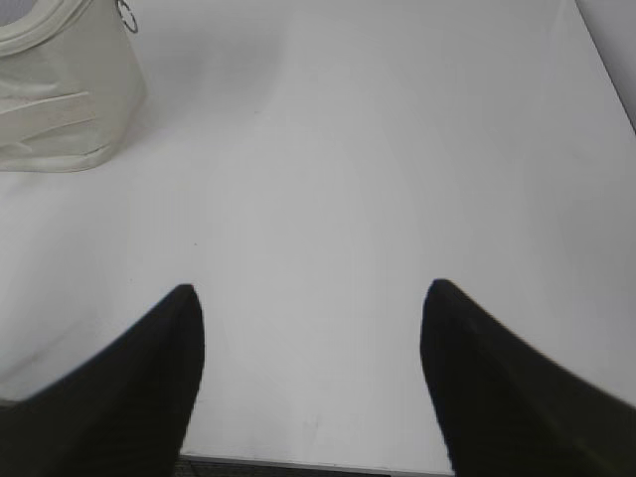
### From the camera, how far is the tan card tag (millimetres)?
not visible

### What's the depth to the bag (millimetres)?
354

### how far between pixel <462, 174> and pixel <339, 297>
Use millimetres.
162

